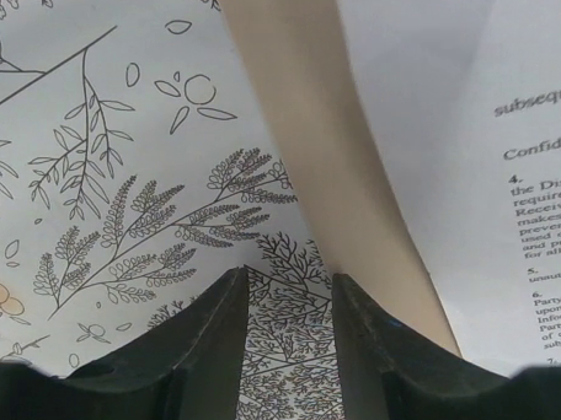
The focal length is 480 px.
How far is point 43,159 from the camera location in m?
0.141

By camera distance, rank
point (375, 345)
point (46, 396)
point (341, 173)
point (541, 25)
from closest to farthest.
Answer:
point (46, 396) < point (375, 345) < point (541, 25) < point (341, 173)

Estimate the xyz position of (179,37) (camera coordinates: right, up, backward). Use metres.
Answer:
(-0.025, 0.043, -0.121)

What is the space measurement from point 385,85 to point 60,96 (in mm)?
86

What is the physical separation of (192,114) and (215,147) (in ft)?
0.035

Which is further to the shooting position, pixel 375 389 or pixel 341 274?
pixel 341 274

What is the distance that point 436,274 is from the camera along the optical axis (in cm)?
14.6

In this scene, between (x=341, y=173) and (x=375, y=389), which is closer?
(x=375, y=389)

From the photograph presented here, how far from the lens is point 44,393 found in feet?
0.112

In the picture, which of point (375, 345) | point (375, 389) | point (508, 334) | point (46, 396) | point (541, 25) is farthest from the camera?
point (508, 334)

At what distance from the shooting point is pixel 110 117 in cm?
13.3

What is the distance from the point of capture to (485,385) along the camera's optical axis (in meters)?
0.067

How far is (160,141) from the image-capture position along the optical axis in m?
0.135

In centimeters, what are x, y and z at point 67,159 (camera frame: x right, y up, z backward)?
(-6.1, 1.5, -14.0)

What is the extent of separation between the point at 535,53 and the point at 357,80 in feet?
0.140

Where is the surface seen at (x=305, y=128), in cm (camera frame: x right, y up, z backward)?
(0.7, 2.2, -12.9)

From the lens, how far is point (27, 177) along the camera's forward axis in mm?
145

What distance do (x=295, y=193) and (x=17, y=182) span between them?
8.3 centimetres

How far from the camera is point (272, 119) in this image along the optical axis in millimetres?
129

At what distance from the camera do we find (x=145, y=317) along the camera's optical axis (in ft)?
0.547

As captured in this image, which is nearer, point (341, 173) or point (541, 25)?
point (541, 25)
